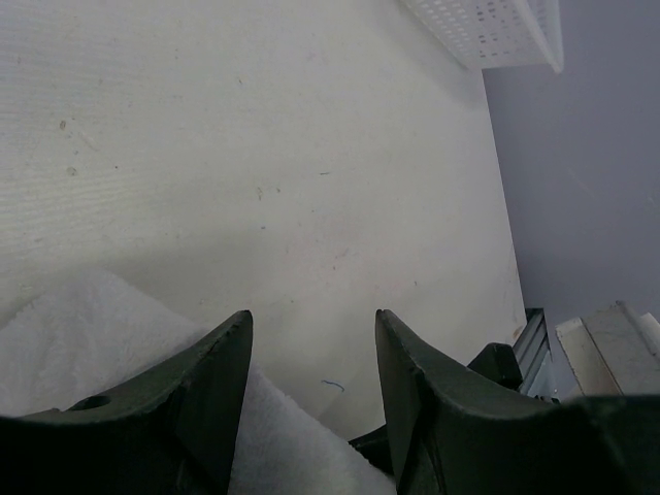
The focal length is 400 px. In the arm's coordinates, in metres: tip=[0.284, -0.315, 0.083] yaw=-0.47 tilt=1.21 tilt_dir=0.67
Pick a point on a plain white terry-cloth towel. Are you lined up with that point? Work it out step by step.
Plain white terry-cloth towel: at (93, 332)
Where the gripper would land if lowered vertically: (203, 317)
Error right in the picture ≈ -0.053 m
Error up in the picture ≈ -0.007 m
Picture right, in the arm's axes = (cos(yaw), sin(yaw)) = (cos(-0.47), sin(-0.47)) = (0.892, -0.453)
Picture up, in the arm's axes = (-sin(yaw), cos(yaw)) = (0.453, 0.892)
Move = error right · picture right + error up · picture up = -0.053 · (0.892, -0.453) + (-0.007) · (0.453, 0.892) = (-0.050, 0.018) m
New position = tip + move = (0.284, -0.315) + (-0.050, 0.018) = (0.234, -0.297) m
Length of the move = √((-0.050)² + 0.018²) = 0.053 m
Lined up (within 0.02 m)? 0.053 ≥ 0.02, so no
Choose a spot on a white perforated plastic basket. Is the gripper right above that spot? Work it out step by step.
White perforated plastic basket: at (487, 33)
Where the gripper would land if lowered vertically: (203, 317)
Error right in the picture ≈ 0.269 m
Error up in the picture ≈ 0.289 m
Picture right, in the arm's axes = (cos(yaw), sin(yaw)) = (cos(-0.47), sin(-0.47)) = (0.892, -0.453)
Picture up, in the arm's axes = (-sin(yaw), cos(yaw)) = (0.453, 0.892)
Move = error right · picture right + error up · picture up = 0.269 · (0.892, -0.453) + 0.289 · (0.453, 0.892) = (0.371, 0.136) m
New position = tip + move = (0.284, -0.315) + (0.371, 0.136) = (0.655, -0.179) m
Length of the move = √(0.371² + 0.136²) = 0.395 m
Lined up (within 0.02 m)? 0.395 ≥ 0.02, so no
